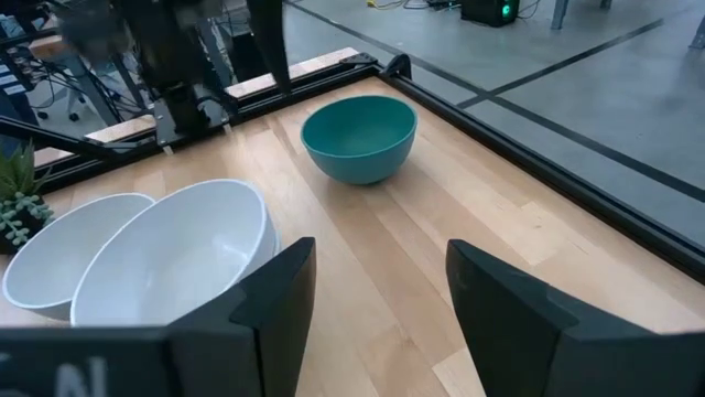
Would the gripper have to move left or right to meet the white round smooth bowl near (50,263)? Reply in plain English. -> For alignment with the white round smooth bowl near (50,263), the direction of travel is left.
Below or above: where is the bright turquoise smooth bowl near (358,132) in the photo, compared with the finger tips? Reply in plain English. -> The bright turquoise smooth bowl near (358,132) appears above the finger tips in the photo.
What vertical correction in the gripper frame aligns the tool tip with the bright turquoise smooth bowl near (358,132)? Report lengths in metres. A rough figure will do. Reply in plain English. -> The gripper's vertical error to the bright turquoise smooth bowl near (358,132), expressed in its own frame, is 0.04 m down.
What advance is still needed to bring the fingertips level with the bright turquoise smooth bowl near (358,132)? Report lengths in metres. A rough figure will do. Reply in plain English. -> Depth-wise, along the approach, the bright turquoise smooth bowl near (358,132) lies in front of the fingers by 0.43 m.
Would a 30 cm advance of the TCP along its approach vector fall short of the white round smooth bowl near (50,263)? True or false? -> False.
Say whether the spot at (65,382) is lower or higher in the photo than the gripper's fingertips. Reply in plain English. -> The spot at (65,382) is lower in the photo.
